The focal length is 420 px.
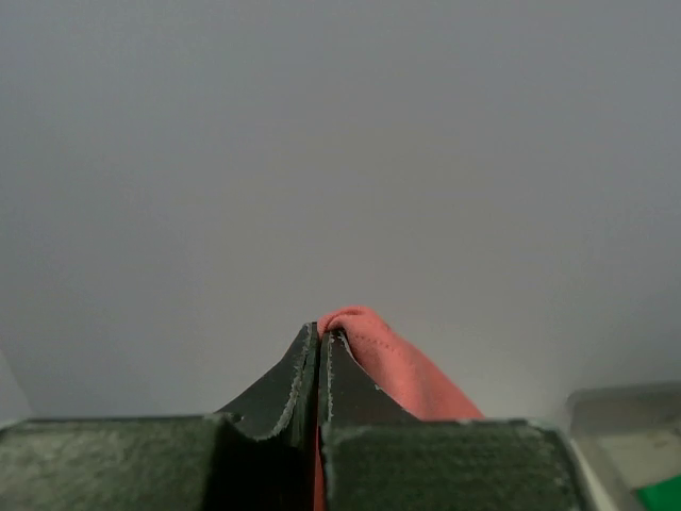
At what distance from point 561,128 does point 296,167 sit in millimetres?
333

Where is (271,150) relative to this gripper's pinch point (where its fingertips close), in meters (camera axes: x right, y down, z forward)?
(-0.080, -0.150, 0.334)

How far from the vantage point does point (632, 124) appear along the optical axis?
1.716ft

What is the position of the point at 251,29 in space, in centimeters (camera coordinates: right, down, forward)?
(-9.7, -23.3, 41.7)

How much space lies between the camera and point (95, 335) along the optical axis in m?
0.584

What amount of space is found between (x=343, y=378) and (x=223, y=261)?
485 millimetres

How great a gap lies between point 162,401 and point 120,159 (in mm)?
398

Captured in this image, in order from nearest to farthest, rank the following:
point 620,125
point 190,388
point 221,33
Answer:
point 221,33, point 620,125, point 190,388

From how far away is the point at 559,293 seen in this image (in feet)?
2.142

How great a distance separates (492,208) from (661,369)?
542 mm

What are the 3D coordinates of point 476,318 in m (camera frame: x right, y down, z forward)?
(0.204, 0.095, 0.656)

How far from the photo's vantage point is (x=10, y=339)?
1.865 feet

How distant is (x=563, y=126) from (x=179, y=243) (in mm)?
506

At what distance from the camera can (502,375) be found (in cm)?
73.2

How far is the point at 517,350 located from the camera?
2.316ft

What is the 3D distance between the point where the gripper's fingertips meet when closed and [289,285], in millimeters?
441

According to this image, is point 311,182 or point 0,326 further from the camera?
point 0,326

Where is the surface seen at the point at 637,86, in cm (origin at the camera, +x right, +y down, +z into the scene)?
(35.4, -21.0, 49.9)

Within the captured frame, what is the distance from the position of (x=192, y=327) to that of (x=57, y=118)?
0.307m

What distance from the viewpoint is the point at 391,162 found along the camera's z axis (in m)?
0.510

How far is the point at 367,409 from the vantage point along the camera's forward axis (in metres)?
0.076

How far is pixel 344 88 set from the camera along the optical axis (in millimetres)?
457

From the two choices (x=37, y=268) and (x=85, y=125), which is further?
(x=37, y=268)

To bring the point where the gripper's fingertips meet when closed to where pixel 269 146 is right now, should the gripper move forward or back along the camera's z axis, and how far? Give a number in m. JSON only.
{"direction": "forward", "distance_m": 0.332}

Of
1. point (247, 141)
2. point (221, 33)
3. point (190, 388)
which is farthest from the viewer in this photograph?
point (190, 388)

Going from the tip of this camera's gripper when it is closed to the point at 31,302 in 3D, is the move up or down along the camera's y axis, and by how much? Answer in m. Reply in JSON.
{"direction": "down", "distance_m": 0.034}

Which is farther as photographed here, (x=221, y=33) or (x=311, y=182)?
(x=311, y=182)
